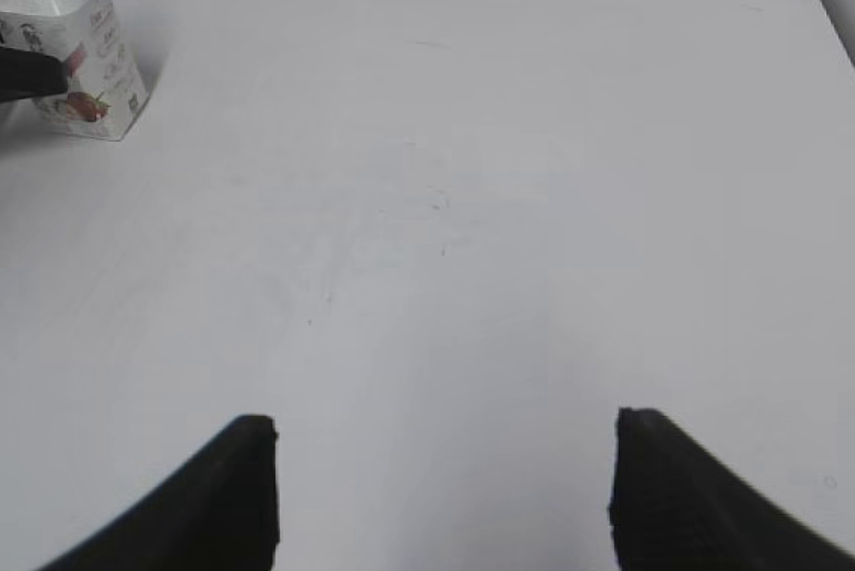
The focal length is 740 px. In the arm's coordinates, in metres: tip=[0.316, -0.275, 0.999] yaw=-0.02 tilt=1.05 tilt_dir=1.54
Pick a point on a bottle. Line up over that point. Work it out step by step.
Bottle: pixel (76, 56)
Spot straight below the gripper: below the picture
Error right in the picture ~ -0.209 m
Error up in the picture ~ 0.332 m
Picture right, in the arm's axes = (cos(yaw), sin(yaw)) = (cos(-0.02), sin(-0.02)) = (1.000, -0.020)
Picture up, in the arm's axes = (-sin(yaw), cos(yaw)) = (0.020, 1.000)
Move = error right * picture right + error up * picture up = -0.209 * (1.000, -0.020) + 0.332 * (0.020, 1.000) = (-0.202, 0.336) m
Target = tip + move = (0.316, -0.275) + (-0.202, 0.336) = (0.114, 0.061) m
Length of the move = sqrt((-0.202)**2 + 0.336**2) = 0.392 m
Lined up already (within 0.02 m)? 0.392 >= 0.02, so no
